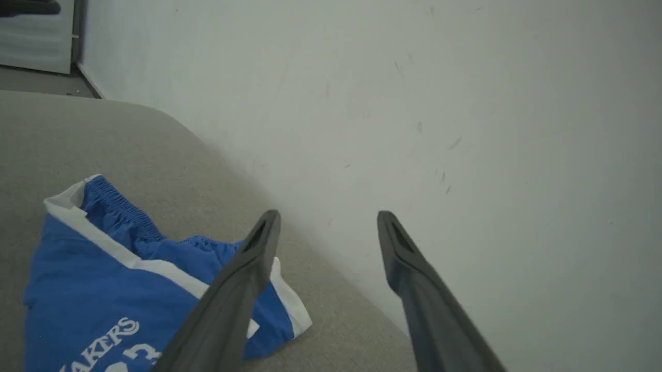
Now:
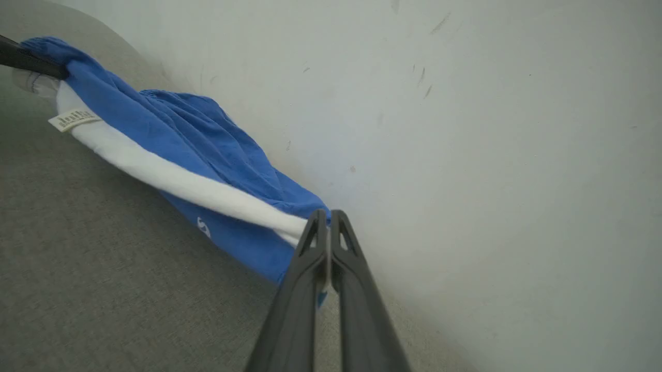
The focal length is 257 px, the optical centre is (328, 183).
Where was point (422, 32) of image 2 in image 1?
[442, 147]
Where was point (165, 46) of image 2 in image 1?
[224, 135]
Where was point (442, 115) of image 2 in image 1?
[461, 207]
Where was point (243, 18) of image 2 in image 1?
[296, 124]
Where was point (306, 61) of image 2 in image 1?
[348, 159]
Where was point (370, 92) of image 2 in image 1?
[401, 186]
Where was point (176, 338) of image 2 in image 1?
out of view
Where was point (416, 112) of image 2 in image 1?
[439, 203]
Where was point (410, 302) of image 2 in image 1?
hidden
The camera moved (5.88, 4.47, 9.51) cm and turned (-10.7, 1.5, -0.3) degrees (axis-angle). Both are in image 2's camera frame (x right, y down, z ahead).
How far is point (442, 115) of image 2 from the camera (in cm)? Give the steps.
Match in image 1: (461, 207)
Lens distortion: small
With the camera's turn undone = (461, 207) rotated by (10.7, -1.5, 0.3) degrees = (453, 160)
Disparity in y = 160 - 115 = 45 px
Pixels from centre = 160 - 183 = -23 px
Depth = (focal length × move down - pixels from centre × move ahead) / disparity = (257 × 4.47 - (-23) × 9.51) / 45 = (1148.79 - (-218.73)) / 45 = 1367.52 / 45 = 30.4 cm
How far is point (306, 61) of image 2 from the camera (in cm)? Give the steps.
Match in image 1: (348, 159)
Lens distortion: small
With the camera's turn undone = (348, 159) rotated by (10.7, -1.5, 0.3) degrees = (342, 109)
Disparity in y = 109 - 61 = 48 px
Pixels from centre = 109 - 183 = -74 px
Depth = (focal length × move down - pixels from centre × move ahead) / disparity = (257 × 4.47 - (-74) × 9.51) / 48 = (1148.79 - (-703.74)) / 48 = 1852.53 / 48 = 38.6 cm
